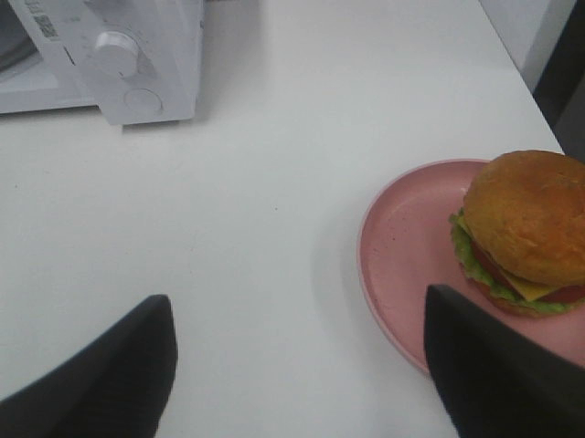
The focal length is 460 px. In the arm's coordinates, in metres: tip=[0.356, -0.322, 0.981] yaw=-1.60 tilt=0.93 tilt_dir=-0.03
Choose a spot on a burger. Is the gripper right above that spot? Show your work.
Burger: pixel (526, 233)
Spot straight below the gripper: (285, 431)
Offset right in the picture ≈ 0.156 m
Offset up in the picture ≈ 0.106 m
Picture right, in the arm's axes = (cos(yaw), sin(yaw)) = (cos(-1.60), sin(-1.60)) = (-0.029, -1.000)
Picture up, in the arm's axes = (-sin(yaw), cos(yaw)) = (1.000, -0.029)
Move = offset right · picture right + offset up · picture up = 0.156 · (-0.029, -1.000) + 0.106 · (1.000, -0.029) = (0.101, -0.159) m
Goal = tip + move = (0.356, -0.322) + (0.101, -0.159) = (0.457, -0.481) m
Distance to move = √(0.101² + (-0.159)²) = 0.188 m
Lined up (within 0.02 m)? 0.188 ≥ 0.02, so no
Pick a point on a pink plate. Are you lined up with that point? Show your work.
Pink plate: pixel (402, 265)
Spot straight below the gripper: (285, 431)
Offset right in the picture ≈ 0.098 m
Offset up in the picture ≈ 0.123 m
Picture right, in the arm's axes = (cos(yaw), sin(yaw)) = (cos(-1.60), sin(-1.60)) = (-0.029, -1.000)
Picture up, in the arm's axes = (-sin(yaw), cos(yaw)) = (1.000, -0.029)
Move = offset right · picture right + offset up · picture up = 0.098 · (-0.029, -1.000) + 0.123 · (1.000, -0.029) = (0.120, -0.102) m
Goal = tip + move = (0.356, -0.322) + (0.120, -0.102) = (0.476, -0.424) m
Distance to move = √(0.120² + (-0.102)²) = 0.157 m
Lined up (within 0.02 m)? 0.157 ≥ 0.02, so no
